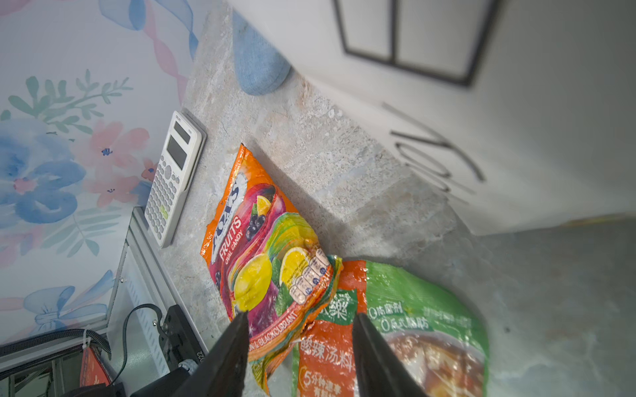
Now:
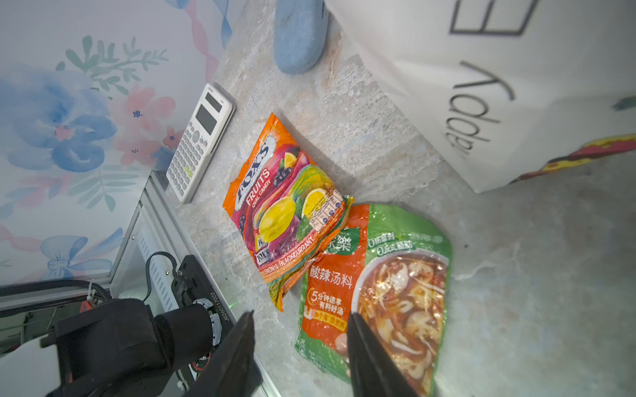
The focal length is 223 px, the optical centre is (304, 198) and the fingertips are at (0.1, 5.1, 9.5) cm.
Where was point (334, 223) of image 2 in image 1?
[321, 294]
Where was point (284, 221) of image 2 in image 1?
[261, 286]
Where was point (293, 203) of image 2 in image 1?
[269, 263]
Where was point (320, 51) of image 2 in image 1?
[289, 64]
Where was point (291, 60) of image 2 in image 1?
[253, 80]
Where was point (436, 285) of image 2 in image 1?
[468, 388]
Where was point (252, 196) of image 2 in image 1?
[225, 250]
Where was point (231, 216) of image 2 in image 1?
[208, 267]
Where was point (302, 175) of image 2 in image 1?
[278, 226]
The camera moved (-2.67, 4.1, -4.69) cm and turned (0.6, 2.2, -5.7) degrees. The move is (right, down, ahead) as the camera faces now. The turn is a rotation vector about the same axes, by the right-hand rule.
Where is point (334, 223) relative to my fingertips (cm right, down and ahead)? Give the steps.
Same point in image 1: (321, 294)
Lens distortion: small
With the camera's turn undone = (321, 294) rotated by (-0.6, -2.2, 5.7) degrees = (303, 297)
Disparity in y = 297 - 223 = 74 px
Pixels from centre = 297 - 198 = 99 px
Depth = (focal length · move down - pixels from centre · move ahead) / disparity = (223 · 4.1 - 99 · (-4.69)) / 74 = (914.3 - (-464.31)) / 74 = 1378.61 / 74 = 18.6 cm
Right of the camera = (x - centre x) · depth / focal length = (334 - 304) · 18.6 / 223 = 2.5 cm
Down from the camera = (y - centre y) · depth / focal length = (223 - 198) · 18.6 / 223 = 2.1 cm
Offset = (right, down, depth) - fingertips = (2.5, 2.1, 18.6) - (0.1, 5.1, 9.5) = (2.4, -3.0, 9.1) cm
Would closing now pinch that exact spot? no
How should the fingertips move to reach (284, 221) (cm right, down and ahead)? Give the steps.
Same point in image 1: (261, 286)
Lens distortion: small
With the camera's turn undone = (261, 286) rotated by (-0.6, -2.2, 5.7) degrees = (243, 284)
Disparity in y = 284 - 221 = 63 px
Pixels from centre = 284 - 198 = 86 px
Depth = (focal length · move down - pixels from centre · move ahead) / disparity = (223 · 4.1 - 86 · (-4.69)) / 63 = (914.3 - (-403.34)) / 63 = 1317.64 / 63 = 20.9 cm
Right of the camera ≈ -1.8 cm
Down from the camera ≈ 2.0 cm
Offset = (right, down, depth) - fingertips = (-1.8, 2.0, 20.9) - (0.1, 5.1, 9.5) = (-1.9, -3.1, 11.4) cm
Would closing now pinch that exact spot? no
